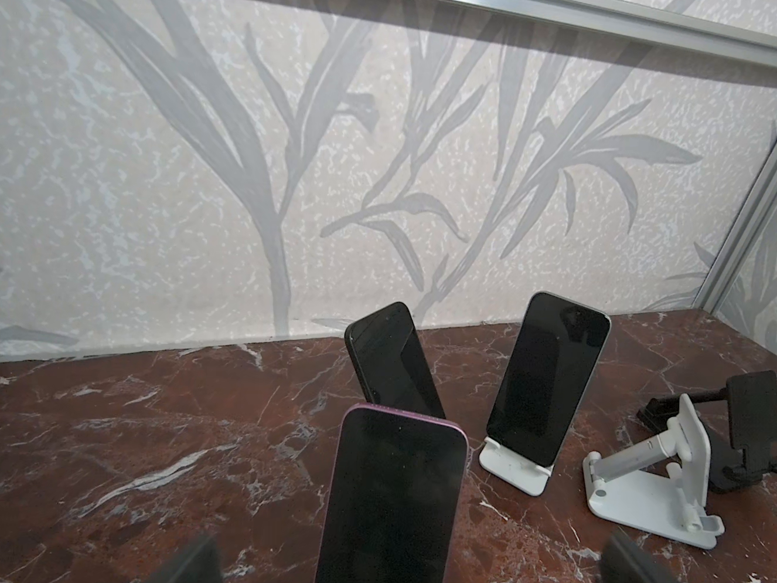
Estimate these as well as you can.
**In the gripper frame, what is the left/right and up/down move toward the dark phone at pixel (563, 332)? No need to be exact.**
5in right, 3in down

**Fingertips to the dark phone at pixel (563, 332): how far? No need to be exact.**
12in

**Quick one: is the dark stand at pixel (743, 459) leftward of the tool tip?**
No

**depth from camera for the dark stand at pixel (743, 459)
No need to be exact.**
15in

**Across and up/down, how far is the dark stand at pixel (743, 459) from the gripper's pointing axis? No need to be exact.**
13in right, 8in down

